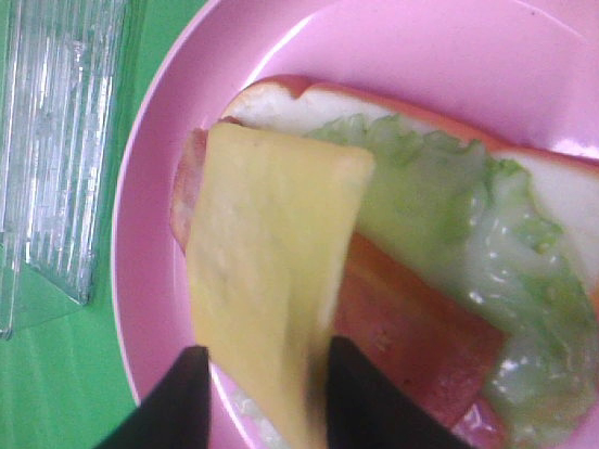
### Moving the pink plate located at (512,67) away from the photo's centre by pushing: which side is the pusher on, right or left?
left

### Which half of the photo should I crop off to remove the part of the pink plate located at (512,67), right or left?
right

